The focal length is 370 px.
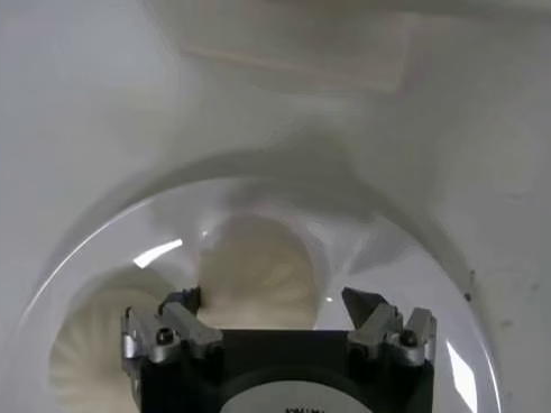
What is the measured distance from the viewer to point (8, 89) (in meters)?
0.250

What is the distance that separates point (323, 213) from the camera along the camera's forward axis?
0.781 feet

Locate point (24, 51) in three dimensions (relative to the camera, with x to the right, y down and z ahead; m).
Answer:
(-0.180, -0.111, 0.252)

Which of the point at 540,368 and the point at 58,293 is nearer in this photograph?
the point at 58,293

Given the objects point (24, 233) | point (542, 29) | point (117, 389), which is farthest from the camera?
point (542, 29)

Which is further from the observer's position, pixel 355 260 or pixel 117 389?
pixel 355 260

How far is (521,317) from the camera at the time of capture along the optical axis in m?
0.261

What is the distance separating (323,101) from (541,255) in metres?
0.186

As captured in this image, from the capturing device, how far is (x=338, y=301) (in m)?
0.245

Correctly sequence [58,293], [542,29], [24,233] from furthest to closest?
[542,29] → [24,233] → [58,293]

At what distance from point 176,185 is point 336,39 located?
153mm

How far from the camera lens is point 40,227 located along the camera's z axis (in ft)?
0.808

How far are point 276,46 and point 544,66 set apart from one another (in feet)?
0.631

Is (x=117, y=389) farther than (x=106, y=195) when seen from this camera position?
No

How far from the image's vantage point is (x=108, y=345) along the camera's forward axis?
202 mm

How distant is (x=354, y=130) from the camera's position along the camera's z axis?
262 mm

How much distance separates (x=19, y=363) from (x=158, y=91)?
0.198m

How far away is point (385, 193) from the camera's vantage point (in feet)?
0.854

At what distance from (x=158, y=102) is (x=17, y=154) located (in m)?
0.106

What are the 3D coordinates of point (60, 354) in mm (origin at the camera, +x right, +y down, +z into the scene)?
(-124, 85, 203)

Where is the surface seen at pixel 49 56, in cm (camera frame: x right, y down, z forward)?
(-16.1, -10.7, 25.2)

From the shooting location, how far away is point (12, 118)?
0.249 metres
